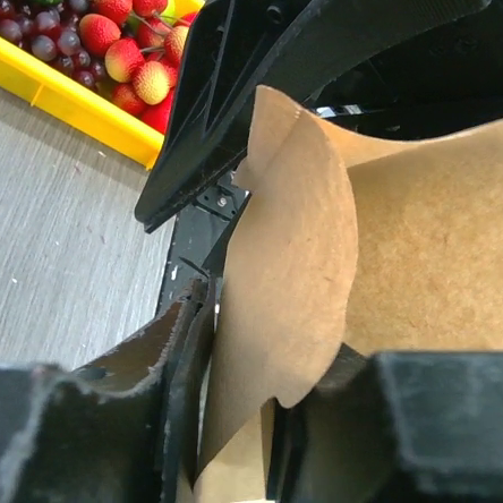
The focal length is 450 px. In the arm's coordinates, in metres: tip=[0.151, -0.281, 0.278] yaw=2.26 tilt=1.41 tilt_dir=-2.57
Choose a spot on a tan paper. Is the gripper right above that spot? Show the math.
Tan paper: at (371, 243)
Spot straight below the gripper: (23, 389)
Offset right in the image ≈ -0.016 m (as if seen from straight overhead; perspective puts the point's pixel right of the landing spot)
Offset up in the image ≈ -0.014 m (as if seen from straight overhead; perspective puts the point's pixel above the landing spot)
Image right, in the arm's axes = (cos(yaw), sin(yaw)) = (cos(2.26), sin(2.26)) = (-0.636, 0.772)
Image up, in the arm's axes = (-sin(yaw), cos(yaw)) = (-0.772, -0.636)
Move = offset right × image right + offset up × image up = -0.016 × (-0.636, 0.772) + (-0.014) × (-0.772, -0.636) = (0.021, -0.003) m
Goal = tip + move = (0.151, -0.281) + (0.021, -0.003) = (0.172, -0.284) m
Distance to move = √(0.021² + (-0.003)²) = 0.021 m
Lined up (within 0.02 m)? 0.021 ≥ 0.02, so no
